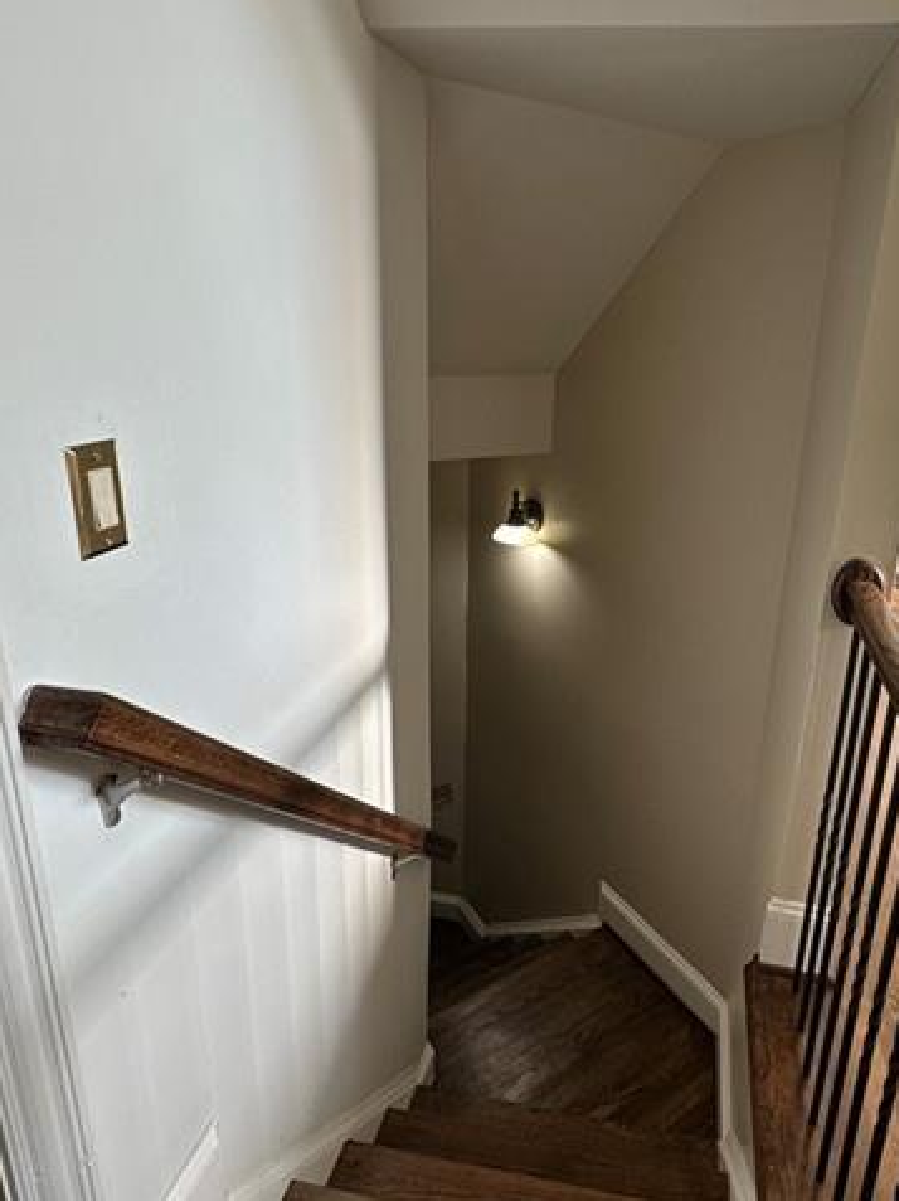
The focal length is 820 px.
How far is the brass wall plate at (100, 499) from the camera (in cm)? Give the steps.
Edge pixels: (88, 442), (106, 555)
Physical size ≈ 12.3 cm
Size in pixels = √((106 - 88)² + (555 - 442)²) = 114 px
Depth = focal length · physical size / size in pixels = 820 · 12.3 / 114 = 88.5 cm
